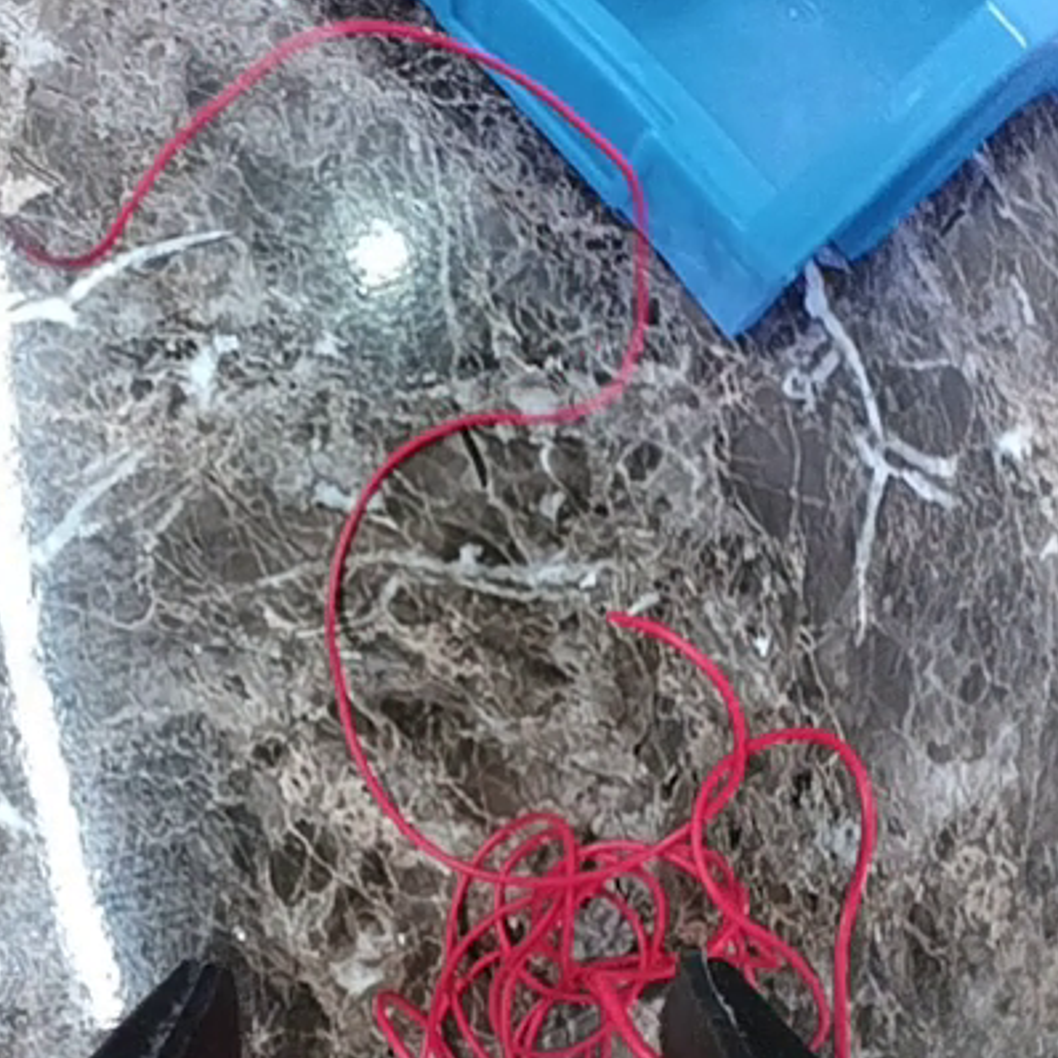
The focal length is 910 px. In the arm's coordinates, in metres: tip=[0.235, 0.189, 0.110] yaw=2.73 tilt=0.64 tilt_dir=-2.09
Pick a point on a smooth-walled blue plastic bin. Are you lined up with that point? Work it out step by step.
Smooth-walled blue plastic bin: pixel (796, 65)
Where the gripper would land if it went straight down: (416, 869)
Offset right in the picture ≈ 0.112 m
Offset up in the picture ≈ 0.218 m
Picture right, in the arm's axes = (cos(yaw), sin(yaw)) = (cos(2.73), sin(2.73)) = (-0.916, 0.400)
Picture up, in the arm's axes = (-sin(yaw), cos(yaw)) = (-0.400, -0.916)
Move = offset right × picture right + offset up × picture up = 0.112 × (-0.916, 0.400) + 0.218 × (-0.400, -0.916) = (-0.190, -0.155) m
Goal = tip + move = (0.235, 0.189) + (-0.190, -0.155) = (0.045, 0.034) m
Distance to move = √((-0.190)² + (-0.155)²) = 0.245 m
Lined up (within 0.02 m)? 0.245 ≥ 0.02, so no
